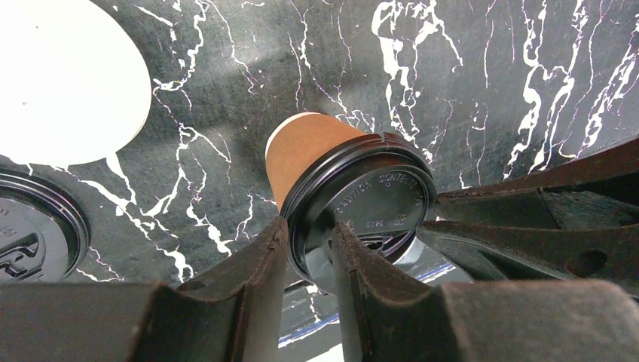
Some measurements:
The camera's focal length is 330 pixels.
Moving straight along its axis, the tool tip reaches the level of the black lid at x=365, y=188 after 0.3 in.
To reach the black lid at x=365, y=188, the hand has to go right.
